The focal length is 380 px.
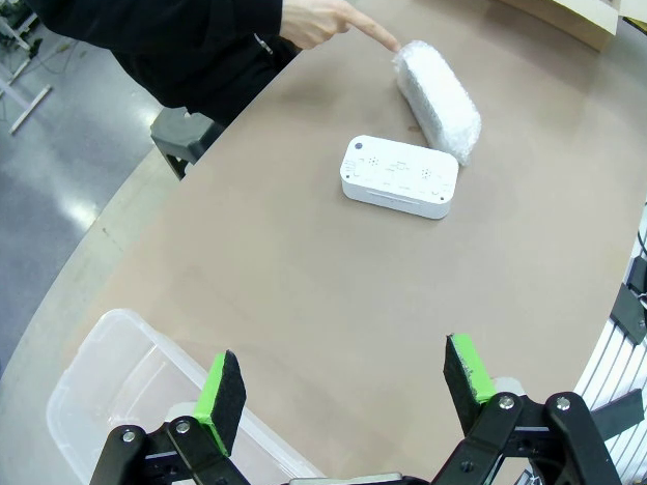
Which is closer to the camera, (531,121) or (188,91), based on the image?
(531,121)

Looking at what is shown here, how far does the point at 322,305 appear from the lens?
1.435 feet

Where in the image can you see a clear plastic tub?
(127, 377)

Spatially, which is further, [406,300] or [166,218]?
[166,218]

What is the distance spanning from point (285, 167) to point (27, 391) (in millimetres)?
1884

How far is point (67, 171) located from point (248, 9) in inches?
75.36

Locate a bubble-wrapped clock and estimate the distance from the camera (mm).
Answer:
[439, 102], 415 mm

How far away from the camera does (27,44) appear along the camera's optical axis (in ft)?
7.584

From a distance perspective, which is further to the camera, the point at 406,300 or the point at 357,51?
the point at 357,51

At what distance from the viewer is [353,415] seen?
39.1cm

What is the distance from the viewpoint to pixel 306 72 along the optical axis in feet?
1.839

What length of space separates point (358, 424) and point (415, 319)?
0.447 ft

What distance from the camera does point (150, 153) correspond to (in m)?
1.652

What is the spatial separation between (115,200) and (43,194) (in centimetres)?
63.5

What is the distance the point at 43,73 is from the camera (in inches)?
85.36

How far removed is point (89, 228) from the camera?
158.3 cm

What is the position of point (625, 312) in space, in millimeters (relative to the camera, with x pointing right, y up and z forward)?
(514, -117, 482)

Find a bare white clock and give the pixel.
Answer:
(397, 178)

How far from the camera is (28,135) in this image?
1.939m

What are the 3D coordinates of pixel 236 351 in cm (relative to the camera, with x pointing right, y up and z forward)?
(-10.5, -13.2, 43.4)
